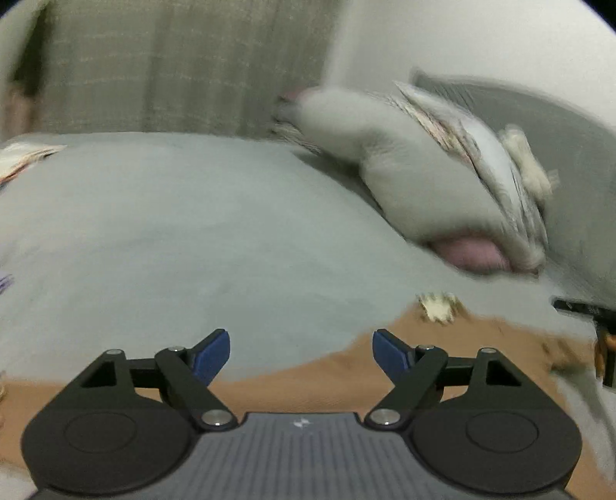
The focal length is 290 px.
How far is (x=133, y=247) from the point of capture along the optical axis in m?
0.380

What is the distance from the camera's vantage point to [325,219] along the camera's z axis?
0.625 meters

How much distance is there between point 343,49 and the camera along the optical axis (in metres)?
1.934

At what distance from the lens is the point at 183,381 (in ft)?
0.249

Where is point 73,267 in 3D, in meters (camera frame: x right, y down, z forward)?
(-0.318, 0.003, 0.306)

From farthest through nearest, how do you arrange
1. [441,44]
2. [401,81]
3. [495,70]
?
1. [401,81]
2. [441,44]
3. [495,70]

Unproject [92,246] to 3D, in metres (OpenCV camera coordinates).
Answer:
(-0.321, -0.029, 0.353)

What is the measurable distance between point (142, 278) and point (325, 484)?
362mm

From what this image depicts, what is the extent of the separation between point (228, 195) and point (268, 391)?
19.07 inches

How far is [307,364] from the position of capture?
0.926ft

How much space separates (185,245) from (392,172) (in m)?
0.514

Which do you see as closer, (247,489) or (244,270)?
(247,489)

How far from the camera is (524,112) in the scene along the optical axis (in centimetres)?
78.3

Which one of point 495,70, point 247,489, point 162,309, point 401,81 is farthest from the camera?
point 401,81

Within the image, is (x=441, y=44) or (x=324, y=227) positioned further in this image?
(x=441, y=44)

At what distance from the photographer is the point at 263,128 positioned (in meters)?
2.106

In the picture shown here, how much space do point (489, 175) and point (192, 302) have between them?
0.727 m

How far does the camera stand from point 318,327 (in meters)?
0.342

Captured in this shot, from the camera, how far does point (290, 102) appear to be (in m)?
1.963

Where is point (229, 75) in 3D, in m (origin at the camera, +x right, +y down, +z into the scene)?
(-0.533, -1.417, 1.738)

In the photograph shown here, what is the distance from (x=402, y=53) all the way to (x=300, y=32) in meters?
0.819

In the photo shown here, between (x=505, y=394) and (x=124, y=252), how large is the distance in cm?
44.3

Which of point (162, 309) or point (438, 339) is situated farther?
point (438, 339)
